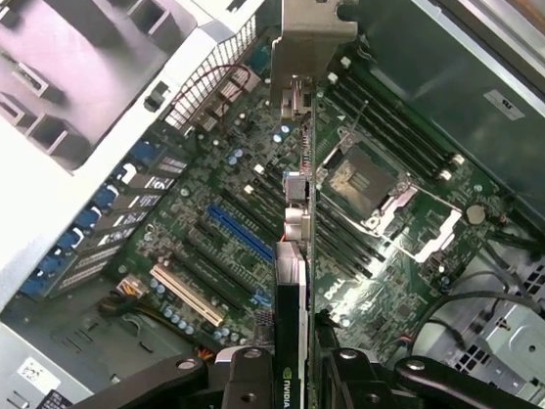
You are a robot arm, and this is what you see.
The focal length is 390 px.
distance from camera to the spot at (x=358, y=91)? 38.5cm
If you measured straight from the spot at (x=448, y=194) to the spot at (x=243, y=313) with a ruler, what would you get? 24.2cm
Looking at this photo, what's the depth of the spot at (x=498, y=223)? 38.6cm
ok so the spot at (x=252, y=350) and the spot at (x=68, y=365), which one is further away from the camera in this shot The spot at (x=68, y=365)
